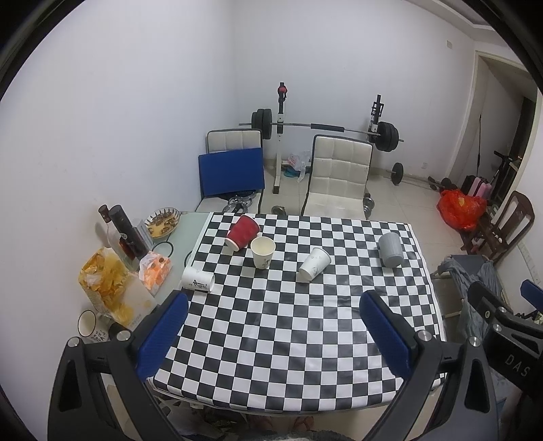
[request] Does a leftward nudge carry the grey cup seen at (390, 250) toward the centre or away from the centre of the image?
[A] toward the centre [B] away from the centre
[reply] A
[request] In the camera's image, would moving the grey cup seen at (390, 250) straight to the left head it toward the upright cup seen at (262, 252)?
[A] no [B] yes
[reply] B
